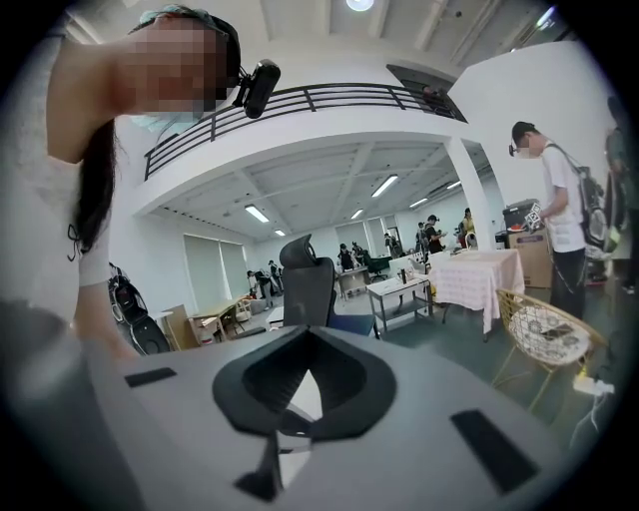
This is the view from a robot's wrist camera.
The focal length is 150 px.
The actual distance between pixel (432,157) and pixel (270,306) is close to 5.3 m.
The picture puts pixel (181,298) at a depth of 2.2 m.
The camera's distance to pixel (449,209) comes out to 3.7 m.
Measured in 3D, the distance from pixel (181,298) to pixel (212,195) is 2.0 m.
